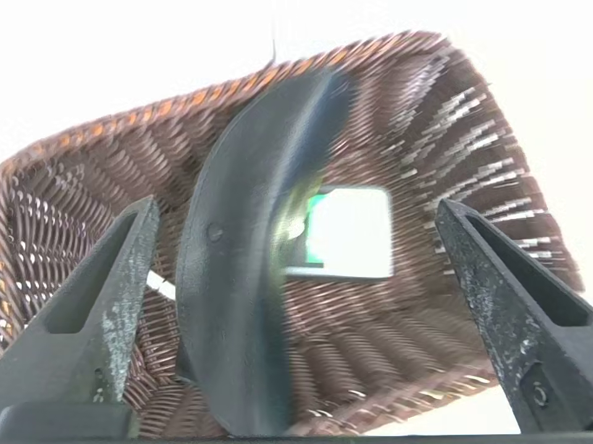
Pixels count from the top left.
the dark basket near (399,123) → the small green-and-white box near (352,231) length: 3.7 in
farthest of the spot at (477,256) and the small green-and-white box near (352,231): The small green-and-white box near (352,231)
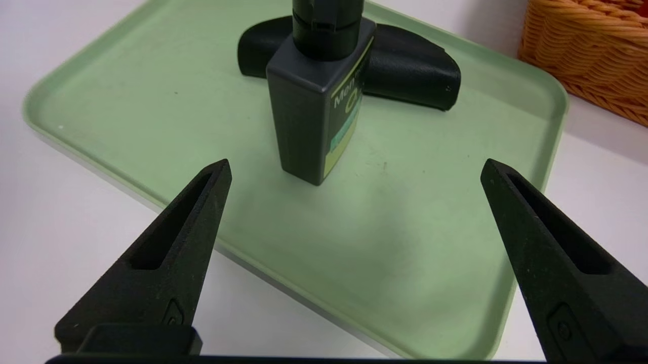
the spot at (43,112) → the orange basket near (592,50) length: 16.8 in
farthest of the bottle near (316,101) and the spot at (509,102): The spot at (509,102)
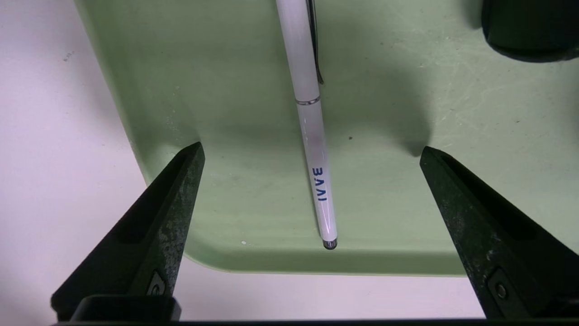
the spot at (427,236) → the pen near (308,90) length: 4.5 in
farthest of the spot at (468,274) and the spot at (427,236): The spot at (427,236)
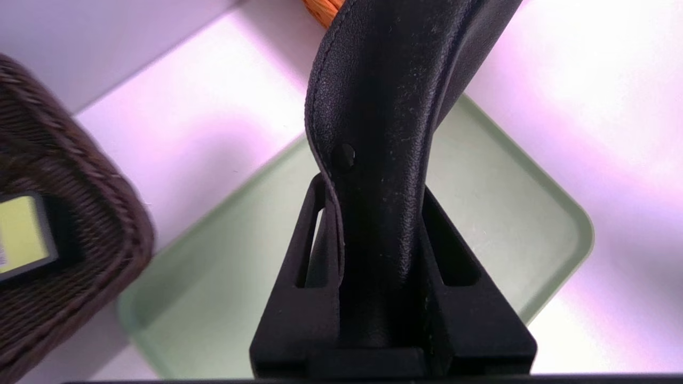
the pouch near (384,107) → the spot at (243,366) length: 11.2 in
farthest of the pouch near (384,107) and the spot at (243,366): The spot at (243,366)
